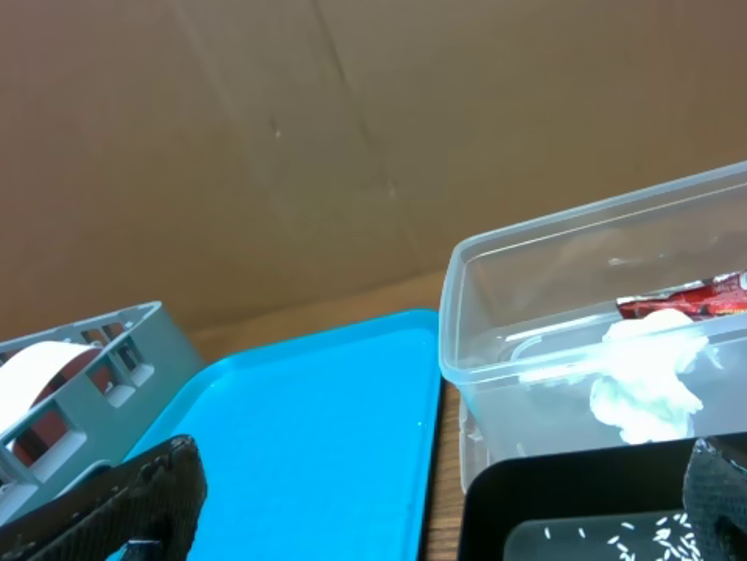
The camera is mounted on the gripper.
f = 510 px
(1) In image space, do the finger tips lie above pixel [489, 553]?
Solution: Yes
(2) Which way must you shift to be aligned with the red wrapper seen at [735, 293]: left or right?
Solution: Right
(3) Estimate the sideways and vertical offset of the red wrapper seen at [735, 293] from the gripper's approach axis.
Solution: Right by 207 millimeters, down by 88 millimeters
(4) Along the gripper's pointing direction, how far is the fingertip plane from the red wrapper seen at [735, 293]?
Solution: Approximately 252 millimeters
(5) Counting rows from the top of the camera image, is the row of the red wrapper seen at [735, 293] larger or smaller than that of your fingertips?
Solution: Smaller
